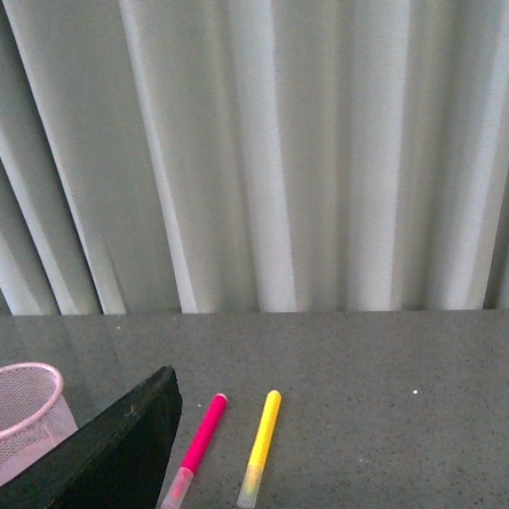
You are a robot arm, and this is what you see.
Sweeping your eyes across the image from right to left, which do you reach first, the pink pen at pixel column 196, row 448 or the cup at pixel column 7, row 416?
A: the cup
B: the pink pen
B: the pink pen
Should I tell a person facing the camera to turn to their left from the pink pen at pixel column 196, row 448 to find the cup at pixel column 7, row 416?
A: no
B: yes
A: no
